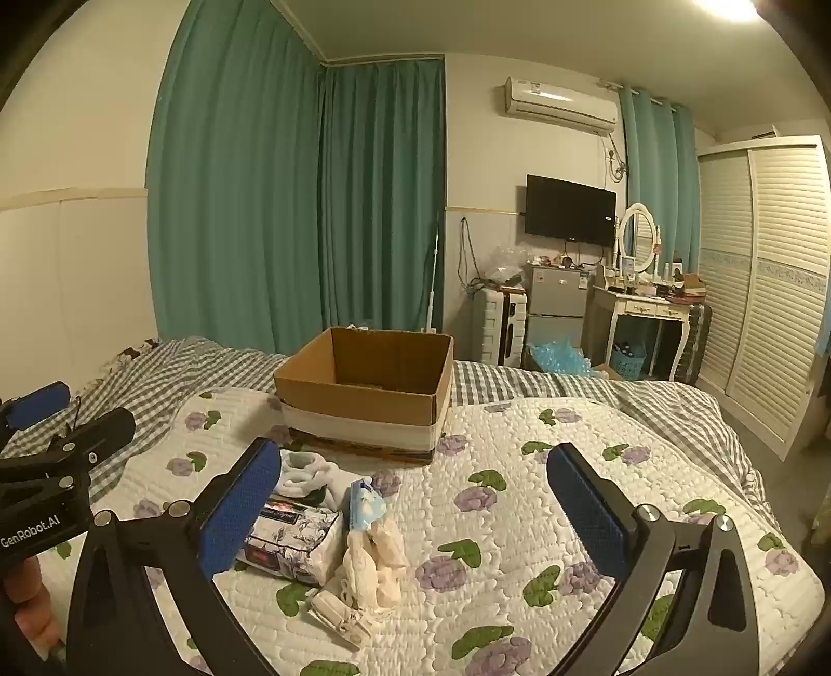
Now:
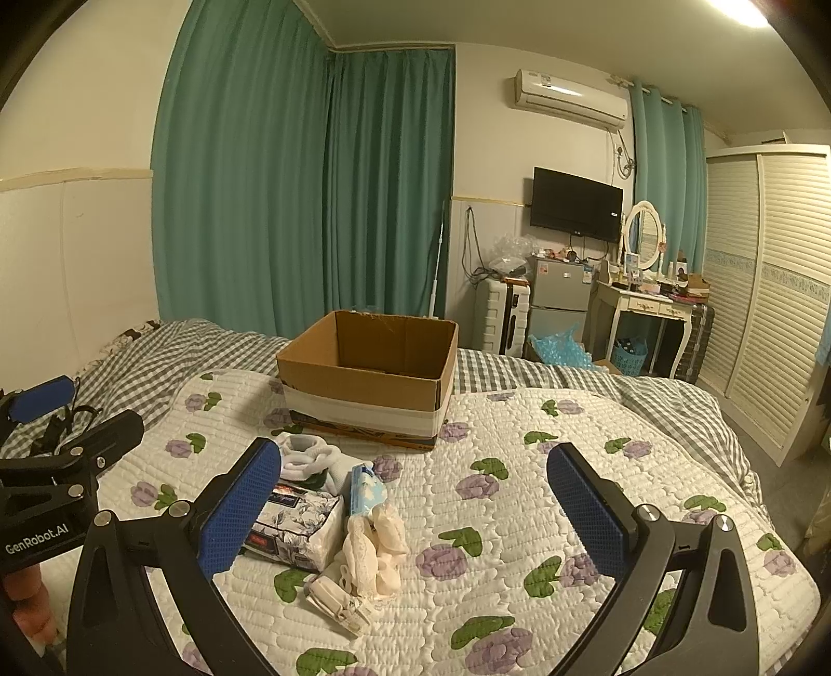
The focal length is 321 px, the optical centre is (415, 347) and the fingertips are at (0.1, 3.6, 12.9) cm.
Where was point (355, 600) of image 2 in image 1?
[356, 613]
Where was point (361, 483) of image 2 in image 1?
[360, 498]
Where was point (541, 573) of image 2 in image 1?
[540, 582]
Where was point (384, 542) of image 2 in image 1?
[383, 555]
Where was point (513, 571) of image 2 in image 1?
[512, 581]
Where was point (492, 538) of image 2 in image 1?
[490, 550]
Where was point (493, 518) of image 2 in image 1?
[491, 529]
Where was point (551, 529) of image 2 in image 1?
[549, 539]
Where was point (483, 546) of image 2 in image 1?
[482, 558]
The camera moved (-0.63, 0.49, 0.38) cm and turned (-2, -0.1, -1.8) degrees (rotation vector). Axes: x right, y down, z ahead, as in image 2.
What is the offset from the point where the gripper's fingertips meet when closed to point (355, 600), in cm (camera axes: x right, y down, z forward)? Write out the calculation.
In image 1: (356, 613)
Lens distortion: too large to triangulate
Depth ≈ 18.5 cm
Right of the camera ≈ -4.6 cm
Down from the camera ≈ 19.2 cm
From the fingertips = (right, down, depth) - fingertips = (-4.6, 19.2, 18.5) - (0.1, 3.6, 12.9) = (-4.7, 15.6, 5.6) cm
Between the fingers? no
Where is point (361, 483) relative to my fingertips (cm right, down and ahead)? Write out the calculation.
In image 1: (360, 498)
Lens distortion: small
Corrected for the turn = (360, 498) rotated by (2, 0.1, 1.8) degrees = (357, 483)
Parallax in x = 357 - 361 = -4 px, too small to triangulate
Depth ≈ 30.3 cm
Right of the camera ≈ -5.4 cm
Down from the camera ≈ 13.8 cm
From the fingertips = (right, down, depth) - fingertips = (-5.4, 13.8, 30.3) - (0.1, 3.6, 12.9) = (-5.5, 10.2, 17.4) cm
Between the fingers? no
